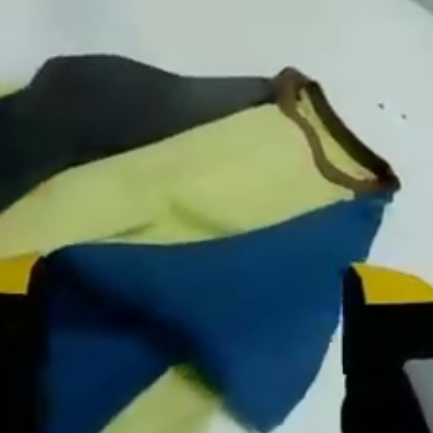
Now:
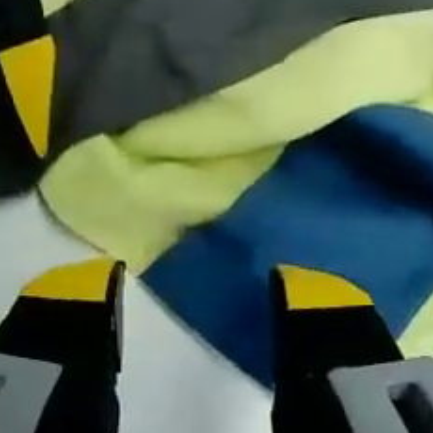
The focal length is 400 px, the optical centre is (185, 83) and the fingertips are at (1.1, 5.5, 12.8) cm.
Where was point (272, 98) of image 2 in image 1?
out of view
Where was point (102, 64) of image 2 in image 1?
out of view
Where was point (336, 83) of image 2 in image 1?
[44, 227]
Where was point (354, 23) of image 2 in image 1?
[79, 167]
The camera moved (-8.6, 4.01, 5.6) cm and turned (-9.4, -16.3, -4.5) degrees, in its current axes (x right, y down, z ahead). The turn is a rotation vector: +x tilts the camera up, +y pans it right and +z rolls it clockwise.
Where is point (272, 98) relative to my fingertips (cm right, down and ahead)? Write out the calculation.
In image 1: out of view, so can't triangulate
Depth by eye ≈ 16.1 cm
Right of the camera = (x − centre x) × depth ÷ focal length = (272 − 185) × 16.1 ÷ 400 = 3.5 cm
Down from the camera = (y − centre y) × depth ÷ focal length = (98 − 83) × 16.1 ÷ 400 = 0.6 cm
Offset = (right, down, depth) − fingertips = (3.5, 0.6, 16.1) − (1.1, 5.5, 12.8) = (2.4, -4.9, 3.3) cm
If I closed now, would that point be between the fingertips? no
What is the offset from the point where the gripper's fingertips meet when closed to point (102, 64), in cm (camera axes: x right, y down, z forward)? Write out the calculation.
In image 1: out of view, so can't triangulate
Depth by eye ≈ 16.9 cm
Right of the camera = (x − centre x) × depth ÷ focal length = (102 − 185) × 16.9 ÷ 400 = -3.5 cm
Down from the camera = (y − centre y) × depth ÷ focal length = (64 − 83) × 16.9 ÷ 400 = -0.8 cm
Offset = (right, down, depth) − fingertips = (-3.5, -0.8, 16.9) − (1.1, 5.5, 12.8) = (-4.6, -6.3, 4.1) cm
If I closed now, would that point be between the fingertips? no
